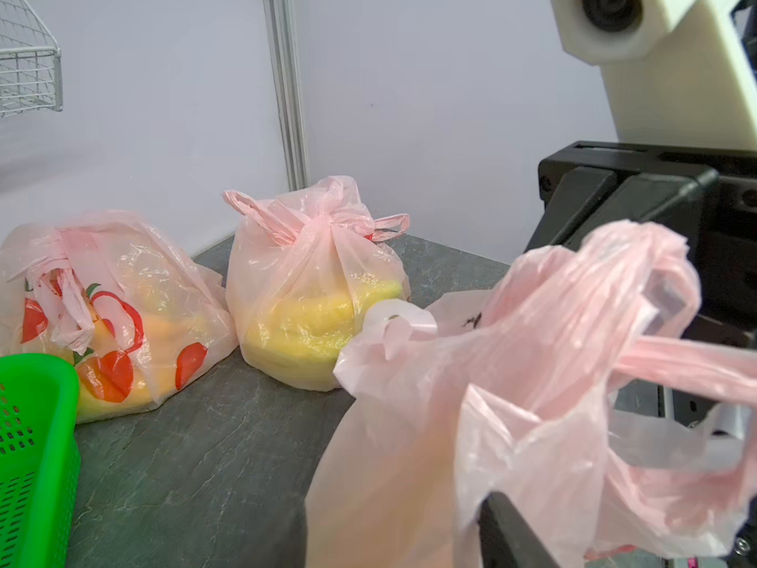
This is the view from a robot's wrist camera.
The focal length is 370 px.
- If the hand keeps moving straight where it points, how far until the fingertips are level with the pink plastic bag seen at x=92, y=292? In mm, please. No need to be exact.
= 265
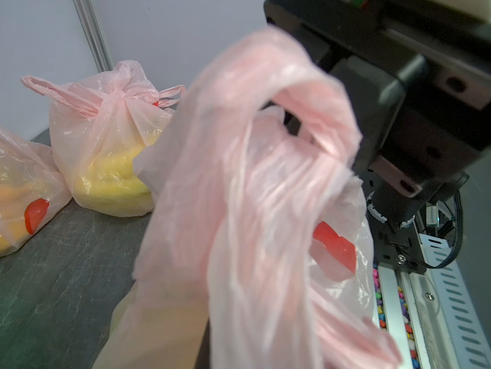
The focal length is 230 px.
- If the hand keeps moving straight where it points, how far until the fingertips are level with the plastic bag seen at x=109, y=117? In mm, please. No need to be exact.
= 282
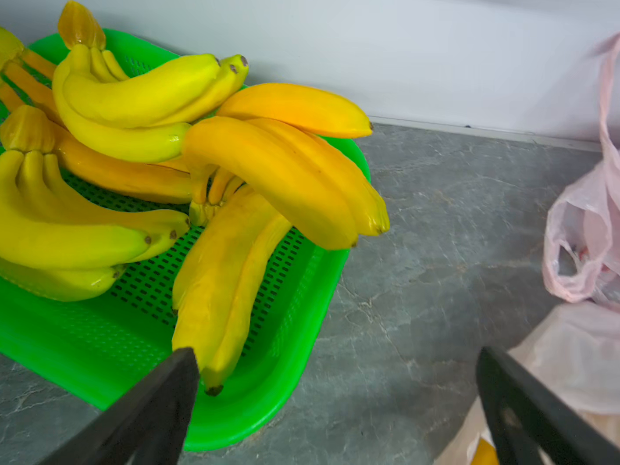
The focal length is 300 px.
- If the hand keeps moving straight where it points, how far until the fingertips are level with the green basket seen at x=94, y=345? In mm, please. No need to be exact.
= 83
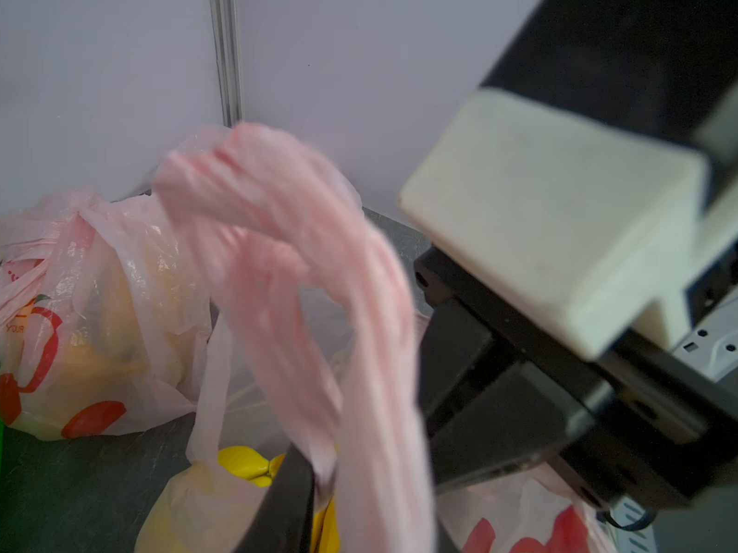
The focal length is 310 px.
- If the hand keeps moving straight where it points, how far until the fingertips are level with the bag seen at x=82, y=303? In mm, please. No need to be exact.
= 177
